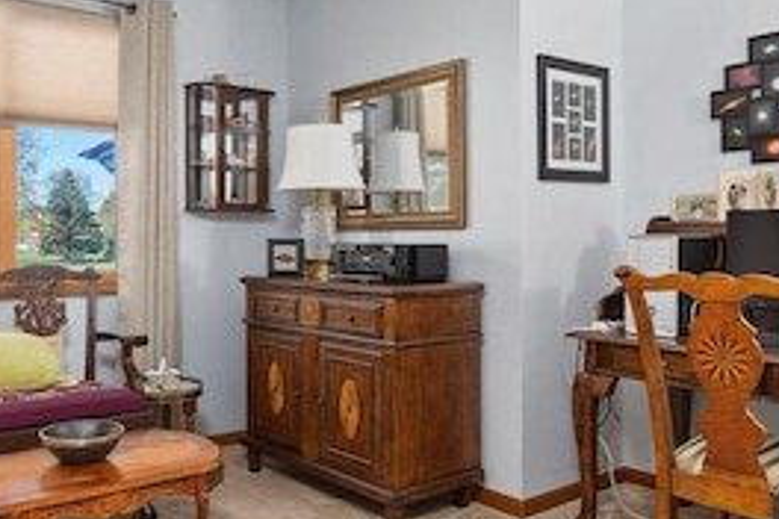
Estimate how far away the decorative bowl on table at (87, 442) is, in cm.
232.4
